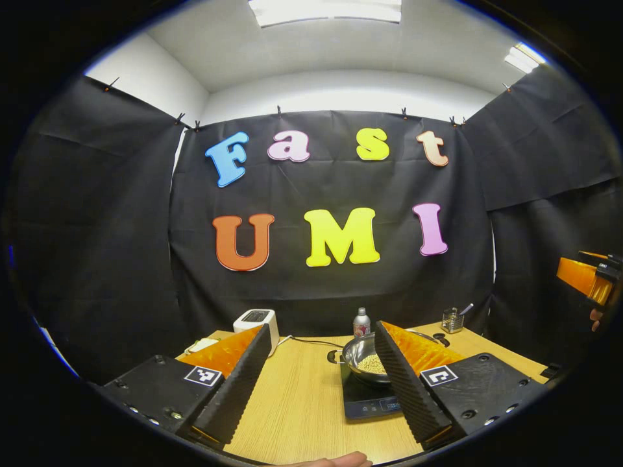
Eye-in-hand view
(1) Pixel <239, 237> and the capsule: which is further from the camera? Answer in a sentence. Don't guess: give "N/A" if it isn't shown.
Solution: N/A
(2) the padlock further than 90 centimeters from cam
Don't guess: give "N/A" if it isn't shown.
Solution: N/A
